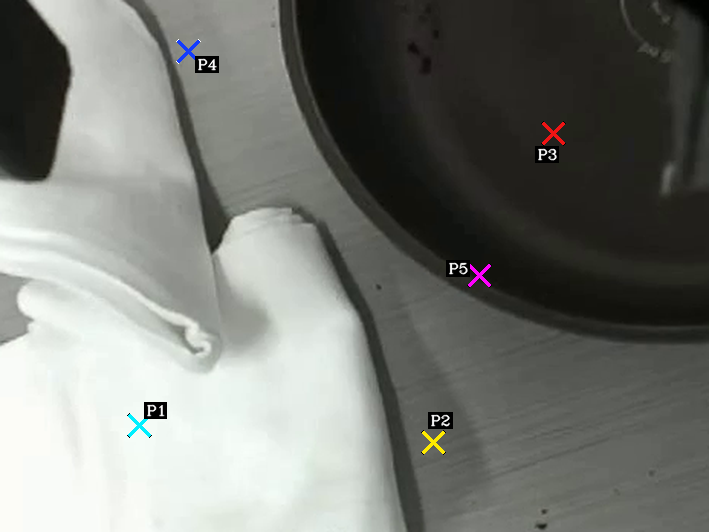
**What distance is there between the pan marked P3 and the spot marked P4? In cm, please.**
17.8 centimetres

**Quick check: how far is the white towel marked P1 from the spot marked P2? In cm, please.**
12.0 centimetres

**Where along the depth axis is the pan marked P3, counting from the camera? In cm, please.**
46.8 centimetres

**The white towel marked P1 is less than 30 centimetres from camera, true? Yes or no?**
no

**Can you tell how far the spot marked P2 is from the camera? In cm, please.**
45.7 centimetres

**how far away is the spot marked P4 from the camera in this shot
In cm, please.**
54.0 centimetres

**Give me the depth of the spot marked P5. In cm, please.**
41.0 centimetres

